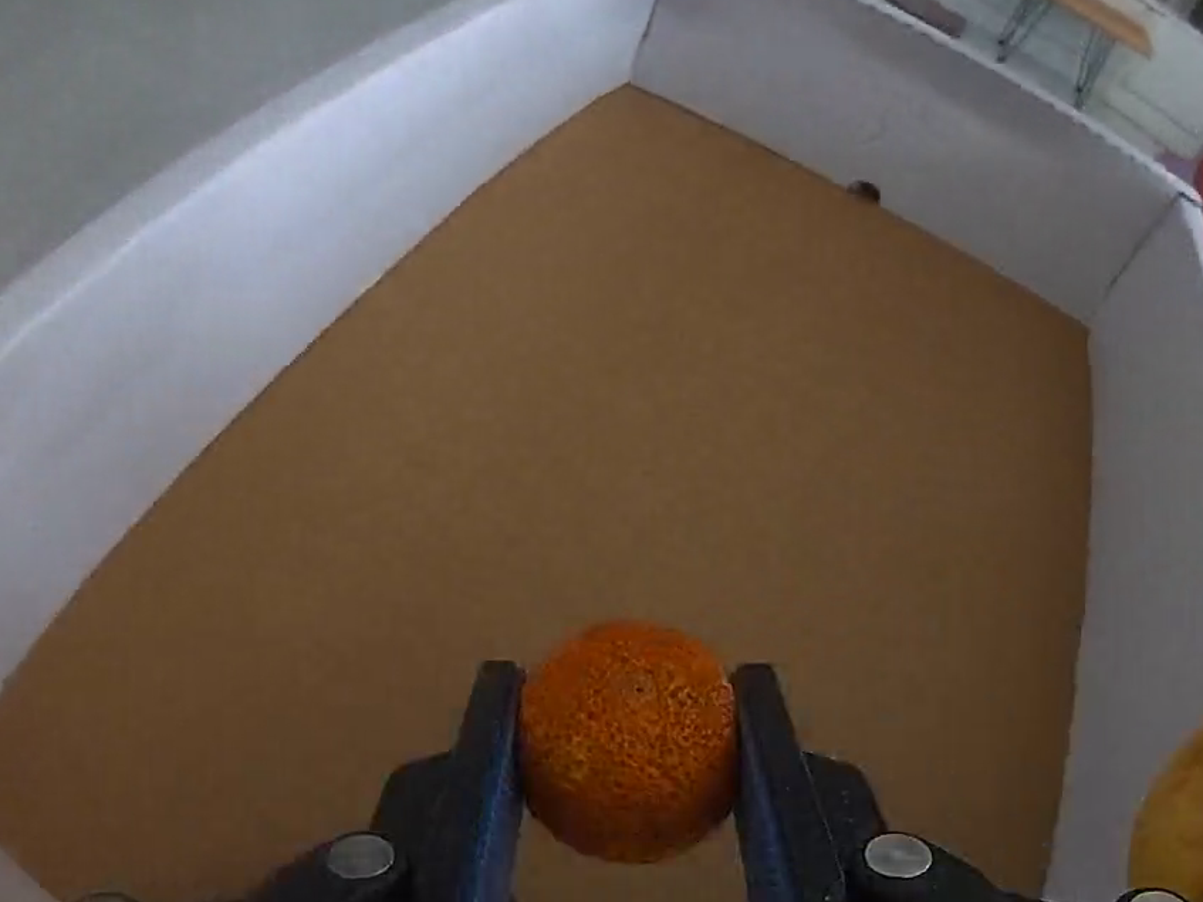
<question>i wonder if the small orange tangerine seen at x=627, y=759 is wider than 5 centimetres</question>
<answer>Nope</answer>
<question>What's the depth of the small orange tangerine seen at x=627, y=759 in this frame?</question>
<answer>10.1 centimetres</answer>
